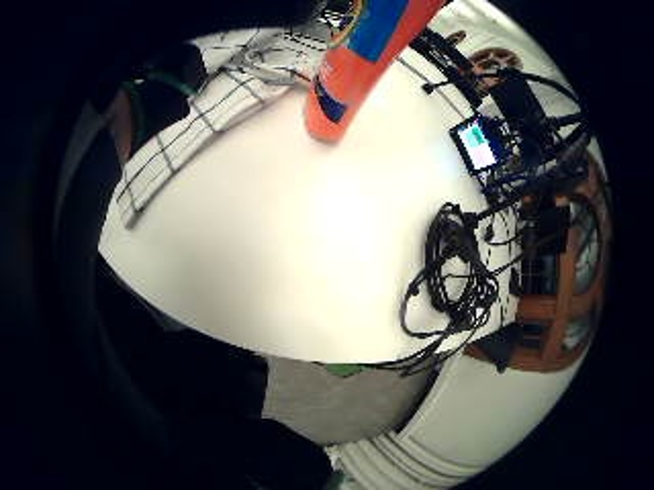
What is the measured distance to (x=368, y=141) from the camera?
0.193 m

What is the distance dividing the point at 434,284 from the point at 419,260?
0.041m

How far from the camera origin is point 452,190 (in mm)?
253

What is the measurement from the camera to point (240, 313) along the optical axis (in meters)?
0.123

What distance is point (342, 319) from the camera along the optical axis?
0.156m

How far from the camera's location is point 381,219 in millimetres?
184

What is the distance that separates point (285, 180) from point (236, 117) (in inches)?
4.33

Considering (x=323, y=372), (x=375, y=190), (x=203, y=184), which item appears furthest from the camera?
(x=323, y=372)

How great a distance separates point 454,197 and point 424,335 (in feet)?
0.831

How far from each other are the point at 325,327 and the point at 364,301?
2.03 inches

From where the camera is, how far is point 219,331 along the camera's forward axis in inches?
4.50

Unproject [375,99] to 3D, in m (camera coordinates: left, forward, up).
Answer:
(-0.075, 0.214, 0.240)

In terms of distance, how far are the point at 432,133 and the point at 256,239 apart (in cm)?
38.0

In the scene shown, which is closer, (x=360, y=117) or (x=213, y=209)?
(x=213, y=209)

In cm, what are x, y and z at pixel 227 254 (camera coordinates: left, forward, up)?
(9.5, 12.7, -1.7)

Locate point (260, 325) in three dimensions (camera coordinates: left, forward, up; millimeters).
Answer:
(68, 128, -86)

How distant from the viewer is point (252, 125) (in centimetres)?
14.7

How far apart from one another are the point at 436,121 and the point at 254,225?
1.474ft

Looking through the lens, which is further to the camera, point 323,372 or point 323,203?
point 323,372

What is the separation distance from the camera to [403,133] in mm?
223

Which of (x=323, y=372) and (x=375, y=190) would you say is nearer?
(x=375, y=190)

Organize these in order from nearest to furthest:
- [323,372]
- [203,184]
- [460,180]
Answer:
[203,184], [460,180], [323,372]

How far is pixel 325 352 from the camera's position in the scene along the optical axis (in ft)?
0.478
